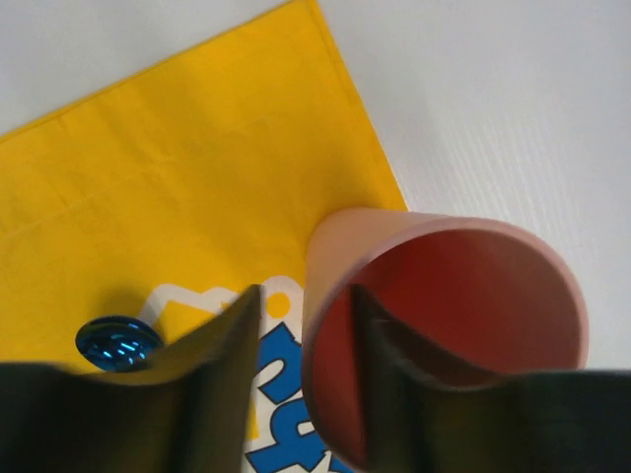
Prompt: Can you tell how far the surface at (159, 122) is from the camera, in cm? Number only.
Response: 20.4

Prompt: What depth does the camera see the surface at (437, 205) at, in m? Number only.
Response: 0.235

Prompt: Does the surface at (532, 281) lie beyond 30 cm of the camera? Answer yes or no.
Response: no

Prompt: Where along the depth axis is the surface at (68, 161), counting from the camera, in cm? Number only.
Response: 20.2

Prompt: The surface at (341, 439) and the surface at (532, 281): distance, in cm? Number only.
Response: 8.1

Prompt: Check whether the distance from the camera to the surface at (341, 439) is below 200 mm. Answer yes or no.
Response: yes

